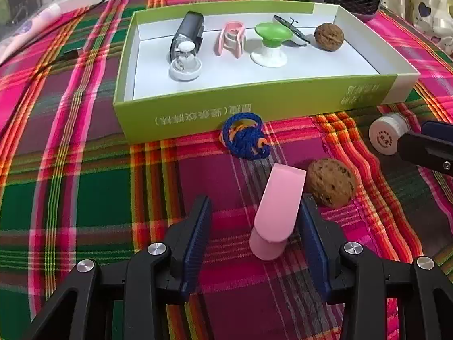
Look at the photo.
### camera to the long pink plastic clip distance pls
10.7cm.

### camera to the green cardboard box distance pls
15.2cm.

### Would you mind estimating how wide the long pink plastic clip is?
Looks like 1.8cm.

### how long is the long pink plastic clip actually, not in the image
Probably 4.8cm.

